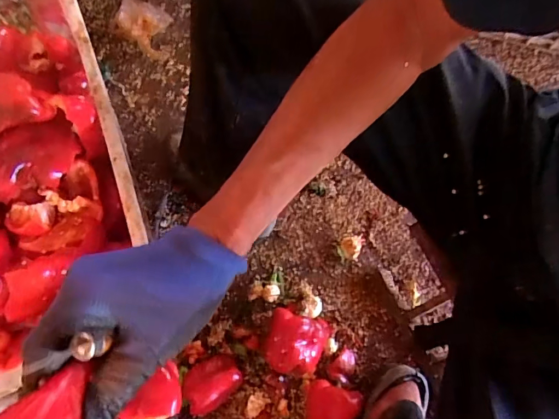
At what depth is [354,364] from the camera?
2.458 feet

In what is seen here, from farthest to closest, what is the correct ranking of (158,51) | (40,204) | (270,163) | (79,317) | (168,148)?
(158,51) > (168,148) > (40,204) > (270,163) > (79,317)

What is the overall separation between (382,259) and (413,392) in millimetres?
244

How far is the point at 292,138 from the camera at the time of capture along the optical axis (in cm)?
31.2

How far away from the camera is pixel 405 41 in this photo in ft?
1.090

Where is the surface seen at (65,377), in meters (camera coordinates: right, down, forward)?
(-0.125, 0.098, 0.252)

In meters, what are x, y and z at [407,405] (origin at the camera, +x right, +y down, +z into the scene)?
(0.183, 0.281, 0.622)

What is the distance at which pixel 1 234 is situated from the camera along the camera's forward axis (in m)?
0.475

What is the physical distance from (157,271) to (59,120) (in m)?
0.337

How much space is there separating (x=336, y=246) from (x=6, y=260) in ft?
1.780

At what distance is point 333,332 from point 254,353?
0.143 meters

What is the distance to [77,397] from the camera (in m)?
0.247

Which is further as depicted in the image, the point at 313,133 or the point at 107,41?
the point at 107,41

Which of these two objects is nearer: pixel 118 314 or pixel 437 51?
pixel 118 314

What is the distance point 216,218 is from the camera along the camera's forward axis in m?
0.297

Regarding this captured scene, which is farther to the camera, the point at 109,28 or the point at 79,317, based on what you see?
the point at 109,28

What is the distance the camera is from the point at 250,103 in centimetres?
46.0

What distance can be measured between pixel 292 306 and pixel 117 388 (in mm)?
516

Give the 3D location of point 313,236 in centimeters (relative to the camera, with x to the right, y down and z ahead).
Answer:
(6.6, 5.1, 83.4)

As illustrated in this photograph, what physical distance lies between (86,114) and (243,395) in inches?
19.64

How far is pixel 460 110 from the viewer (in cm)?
43.7

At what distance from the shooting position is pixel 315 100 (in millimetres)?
324

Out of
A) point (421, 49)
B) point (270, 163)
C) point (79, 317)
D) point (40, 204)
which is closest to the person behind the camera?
point (79, 317)
